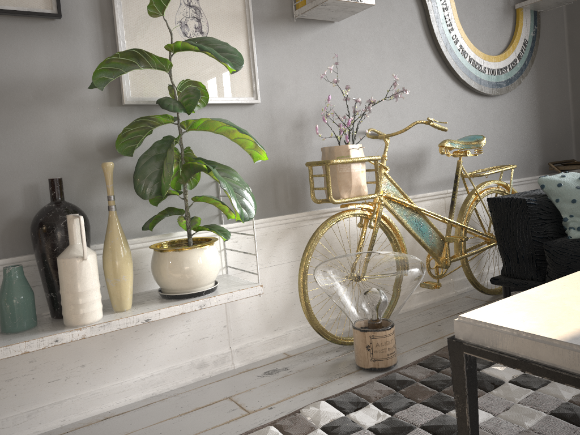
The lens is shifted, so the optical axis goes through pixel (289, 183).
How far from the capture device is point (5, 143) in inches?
65.0

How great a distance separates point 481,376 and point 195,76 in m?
1.54

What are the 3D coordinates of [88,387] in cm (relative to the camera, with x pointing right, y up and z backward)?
(-72, -72, -178)

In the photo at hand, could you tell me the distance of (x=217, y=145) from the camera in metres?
2.07

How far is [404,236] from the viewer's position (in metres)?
2.65

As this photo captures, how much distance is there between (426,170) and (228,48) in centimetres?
145

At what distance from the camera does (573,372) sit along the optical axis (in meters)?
0.75

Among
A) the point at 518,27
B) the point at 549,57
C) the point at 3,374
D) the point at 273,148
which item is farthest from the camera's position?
the point at 549,57

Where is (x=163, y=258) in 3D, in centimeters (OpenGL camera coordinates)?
(-43, -26, -170)

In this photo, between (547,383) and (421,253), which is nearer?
(547,383)

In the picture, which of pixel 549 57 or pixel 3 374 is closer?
pixel 3 374

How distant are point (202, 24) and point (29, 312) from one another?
1.23 meters

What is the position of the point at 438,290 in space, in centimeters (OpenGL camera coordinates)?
(82, -59, -277)

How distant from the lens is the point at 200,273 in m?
1.70

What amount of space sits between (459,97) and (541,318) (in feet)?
7.35

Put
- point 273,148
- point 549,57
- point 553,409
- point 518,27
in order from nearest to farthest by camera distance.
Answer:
point 553,409 → point 273,148 → point 518,27 → point 549,57

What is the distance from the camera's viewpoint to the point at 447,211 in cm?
284

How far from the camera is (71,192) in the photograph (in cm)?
176

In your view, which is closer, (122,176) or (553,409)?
(553,409)

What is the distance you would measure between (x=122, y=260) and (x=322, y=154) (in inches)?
38.3

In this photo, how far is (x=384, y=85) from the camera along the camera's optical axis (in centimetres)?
260

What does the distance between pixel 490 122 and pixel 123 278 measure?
240 centimetres

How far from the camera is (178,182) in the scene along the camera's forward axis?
1930 mm
